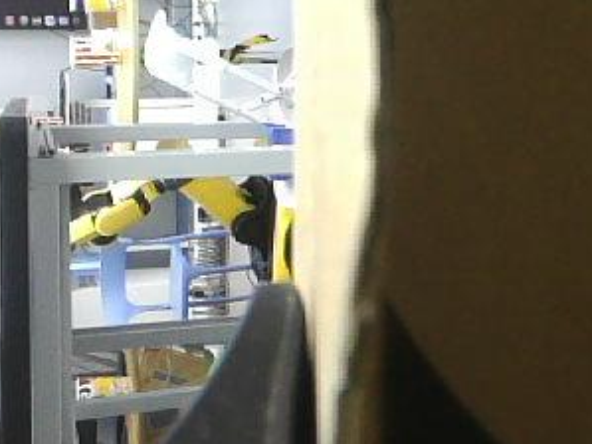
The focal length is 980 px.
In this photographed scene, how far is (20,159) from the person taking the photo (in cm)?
176.8

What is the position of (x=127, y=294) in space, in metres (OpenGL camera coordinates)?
(-0.959, -0.405, -5.709)

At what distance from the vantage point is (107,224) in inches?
139.93

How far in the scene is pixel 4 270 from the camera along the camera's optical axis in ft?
5.949

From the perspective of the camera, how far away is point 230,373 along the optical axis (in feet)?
0.313

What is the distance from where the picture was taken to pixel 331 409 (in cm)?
9.9

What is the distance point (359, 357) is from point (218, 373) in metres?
0.013

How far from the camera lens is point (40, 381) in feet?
6.194

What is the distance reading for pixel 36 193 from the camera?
1.797 metres

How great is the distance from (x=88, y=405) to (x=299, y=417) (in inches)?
96.02

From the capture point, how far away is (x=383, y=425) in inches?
3.38

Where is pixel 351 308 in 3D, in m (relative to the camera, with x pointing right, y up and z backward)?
(0.006, -0.008, -0.100)

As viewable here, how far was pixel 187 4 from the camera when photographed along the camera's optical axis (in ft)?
20.095

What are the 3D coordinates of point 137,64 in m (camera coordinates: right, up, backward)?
(-0.561, 0.556, -3.429)
